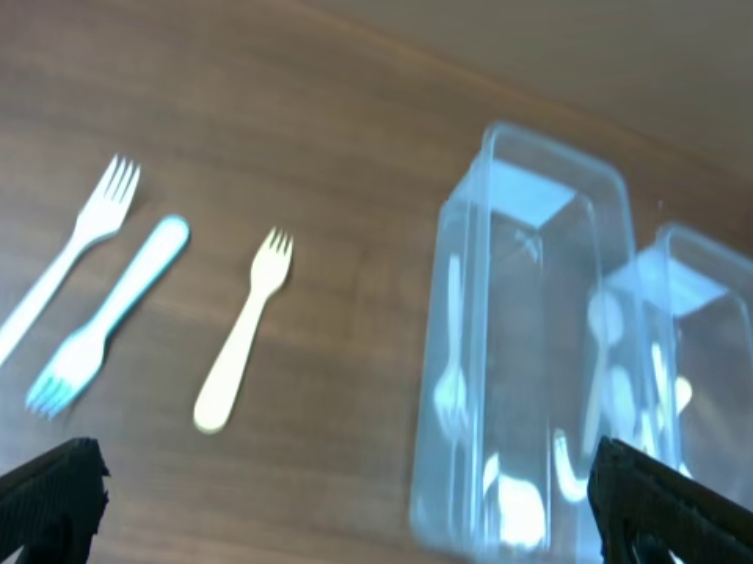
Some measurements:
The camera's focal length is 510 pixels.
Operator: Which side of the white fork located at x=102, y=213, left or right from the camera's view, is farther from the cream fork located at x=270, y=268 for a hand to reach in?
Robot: left
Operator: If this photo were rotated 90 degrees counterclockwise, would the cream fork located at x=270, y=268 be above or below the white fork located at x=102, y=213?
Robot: above
